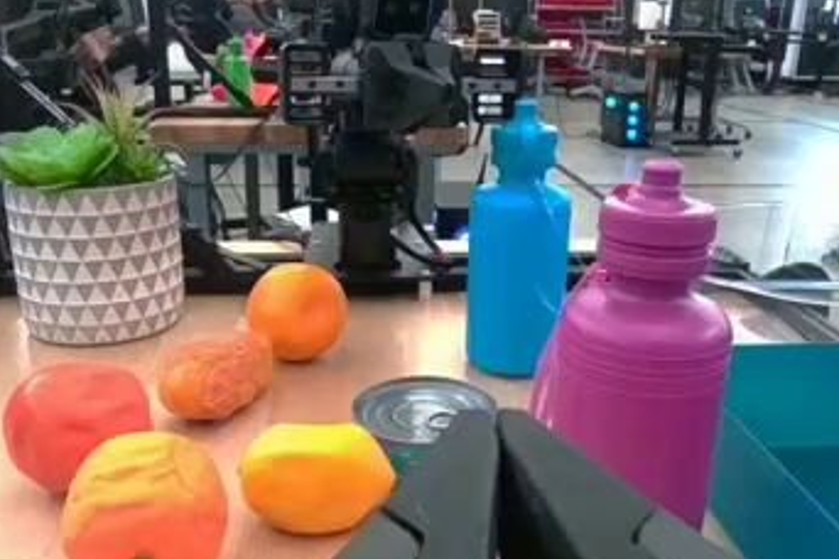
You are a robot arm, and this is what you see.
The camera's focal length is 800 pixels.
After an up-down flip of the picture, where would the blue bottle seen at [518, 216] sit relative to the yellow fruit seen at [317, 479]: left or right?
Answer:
right
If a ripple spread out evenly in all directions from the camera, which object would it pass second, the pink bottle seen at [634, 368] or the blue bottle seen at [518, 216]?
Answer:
the blue bottle
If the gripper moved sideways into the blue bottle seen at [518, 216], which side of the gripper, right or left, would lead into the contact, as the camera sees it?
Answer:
right
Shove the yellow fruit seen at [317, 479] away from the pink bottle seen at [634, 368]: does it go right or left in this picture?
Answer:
left
